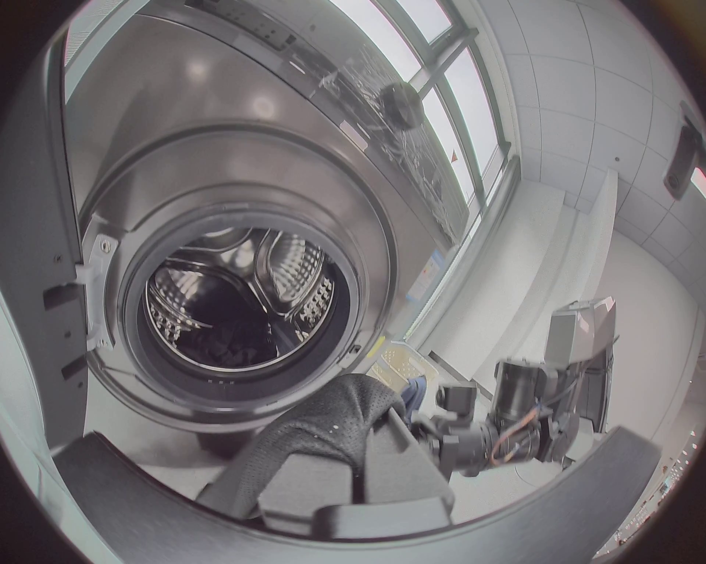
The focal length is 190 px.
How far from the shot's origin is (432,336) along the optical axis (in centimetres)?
215.6

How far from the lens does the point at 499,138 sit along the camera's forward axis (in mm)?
1613

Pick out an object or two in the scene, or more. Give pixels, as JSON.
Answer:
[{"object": "cloth", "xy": [323, 426]}]

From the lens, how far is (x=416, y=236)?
0.945 feet

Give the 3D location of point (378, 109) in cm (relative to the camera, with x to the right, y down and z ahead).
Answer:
(2.6, -17.5, 15.4)

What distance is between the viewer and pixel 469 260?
1904mm

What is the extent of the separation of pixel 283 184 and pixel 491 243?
8.424 feet

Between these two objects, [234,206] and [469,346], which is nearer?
[234,206]

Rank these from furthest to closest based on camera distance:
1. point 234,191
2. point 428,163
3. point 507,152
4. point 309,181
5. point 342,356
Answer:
1. point 507,152
2. point 342,356
3. point 428,163
4. point 309,181
5. point 234,191

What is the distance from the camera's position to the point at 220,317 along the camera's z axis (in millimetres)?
463

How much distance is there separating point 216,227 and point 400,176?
209 millimetres

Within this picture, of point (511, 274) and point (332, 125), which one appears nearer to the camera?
point (332, 125)

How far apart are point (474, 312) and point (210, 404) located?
2398mm

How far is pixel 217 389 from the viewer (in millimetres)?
252

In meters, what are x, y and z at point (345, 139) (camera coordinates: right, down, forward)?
(-0.007, -0.138, 0.161)

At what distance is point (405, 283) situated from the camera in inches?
13.15

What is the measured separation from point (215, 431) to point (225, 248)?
37.6cm

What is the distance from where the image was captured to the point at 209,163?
0.385 feet
